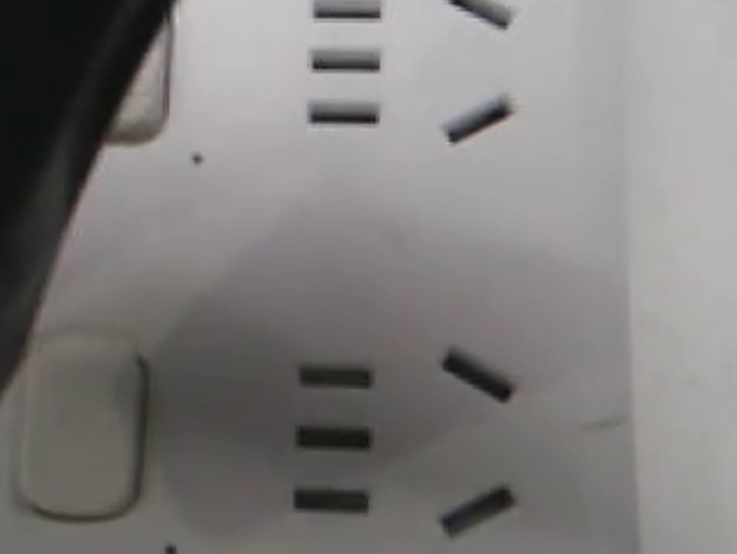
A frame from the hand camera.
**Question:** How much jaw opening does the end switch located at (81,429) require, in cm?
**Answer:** 1.2 cm.

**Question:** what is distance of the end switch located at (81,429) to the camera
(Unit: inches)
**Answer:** 4.1 in.

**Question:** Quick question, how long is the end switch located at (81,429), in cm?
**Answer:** 1.7 cm.

